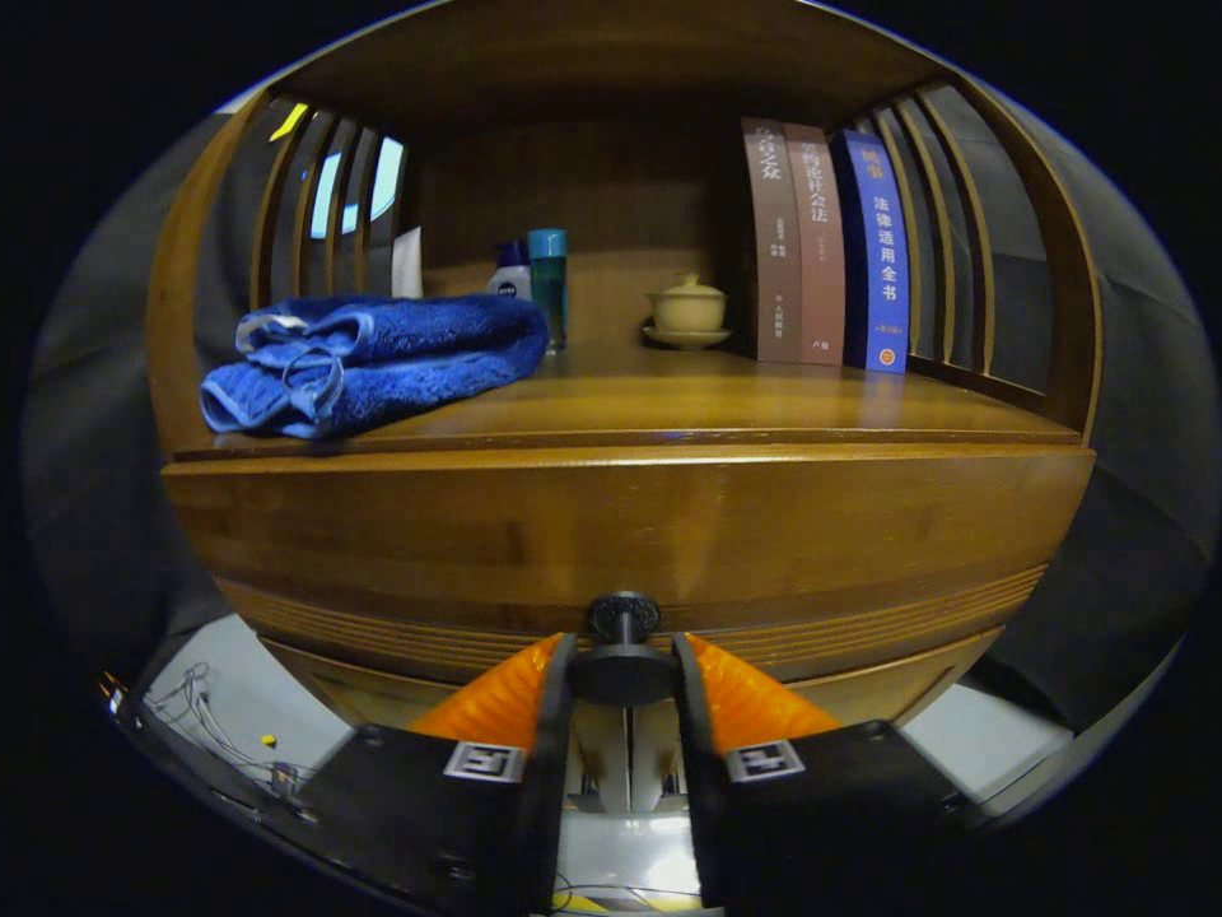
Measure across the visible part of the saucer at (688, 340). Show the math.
Actual size ≈ 7.0 cm
Opposite edges: (646, 335), (723, 340)
Size in pixels = √((723 − 646)² + (340 − 335)²) = 77 px
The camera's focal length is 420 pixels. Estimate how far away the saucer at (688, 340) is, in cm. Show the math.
Distance = focal length × actual size / size in pixels = 420 × 7.0 / 77 = 38.2 cm
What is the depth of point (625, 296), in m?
0.424
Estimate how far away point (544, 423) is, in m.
0.138
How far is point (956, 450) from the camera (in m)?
0.122
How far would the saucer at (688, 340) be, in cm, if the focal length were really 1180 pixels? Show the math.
Distance = focal length × actual size / size in pixels = 1180 × 7.0 / 77 = 107.3 cm
